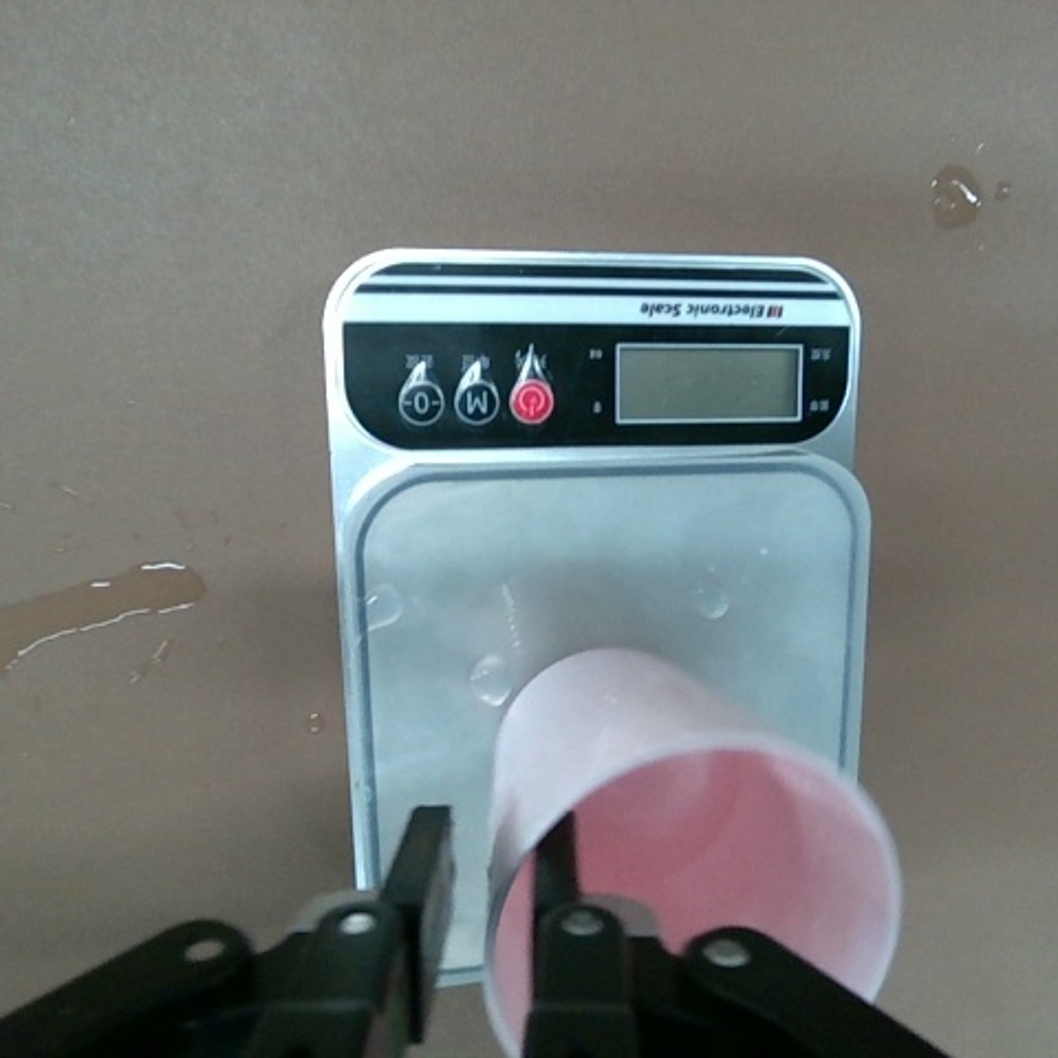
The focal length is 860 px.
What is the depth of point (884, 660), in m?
0.281
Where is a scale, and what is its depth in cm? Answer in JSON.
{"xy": [594, 446], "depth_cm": 22.8}
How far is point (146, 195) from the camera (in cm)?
21.7
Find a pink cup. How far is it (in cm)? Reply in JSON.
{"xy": [710, 821], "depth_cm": 23.1}
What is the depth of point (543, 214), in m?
0.235
